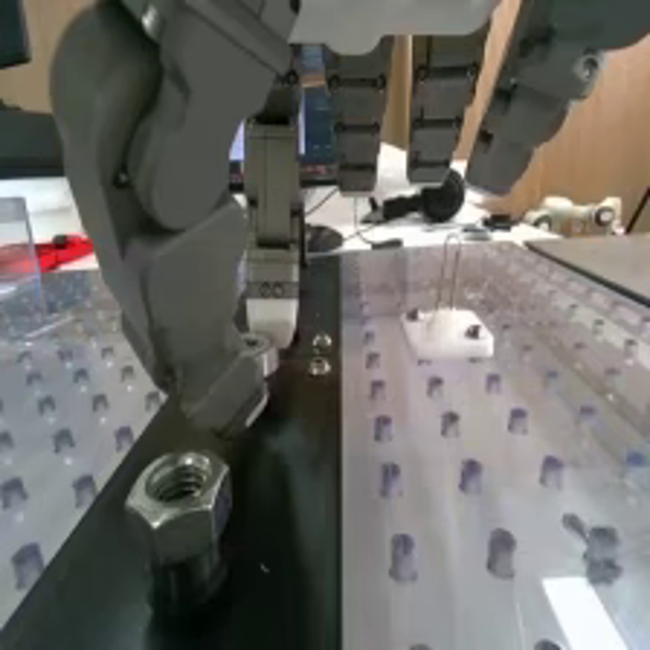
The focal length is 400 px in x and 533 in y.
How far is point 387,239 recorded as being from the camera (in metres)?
0.822

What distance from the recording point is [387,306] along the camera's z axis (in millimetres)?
258

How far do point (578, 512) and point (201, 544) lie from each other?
0.096 metres

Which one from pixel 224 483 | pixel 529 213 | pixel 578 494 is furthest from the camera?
pixel 529 213

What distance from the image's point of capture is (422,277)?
31.2cm

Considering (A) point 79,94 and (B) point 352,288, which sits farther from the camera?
(B) point 352,288

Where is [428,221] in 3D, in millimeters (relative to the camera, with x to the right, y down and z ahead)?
(240, -187, 967)

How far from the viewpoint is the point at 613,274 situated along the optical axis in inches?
11.36

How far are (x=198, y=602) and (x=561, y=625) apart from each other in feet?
0.243

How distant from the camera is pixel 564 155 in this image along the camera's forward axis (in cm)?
245.5

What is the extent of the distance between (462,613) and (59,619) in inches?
3.26

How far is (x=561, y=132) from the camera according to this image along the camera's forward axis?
2427 millimetres

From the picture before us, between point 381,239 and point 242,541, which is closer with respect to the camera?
point 242,541

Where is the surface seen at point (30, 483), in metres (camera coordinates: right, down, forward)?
(-0.098, 0.040, 0.130)

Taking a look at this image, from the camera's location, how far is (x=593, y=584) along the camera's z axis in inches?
3.44

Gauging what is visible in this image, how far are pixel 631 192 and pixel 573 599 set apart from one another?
10.309 ft

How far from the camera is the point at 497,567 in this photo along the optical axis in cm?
9.2

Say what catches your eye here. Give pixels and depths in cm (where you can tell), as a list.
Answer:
- black strip [291, 552]: 9.1 cm
- white block [448, 335]: 19.3 cm
- bearing [259, 349]
- large hex nut [181, 500]
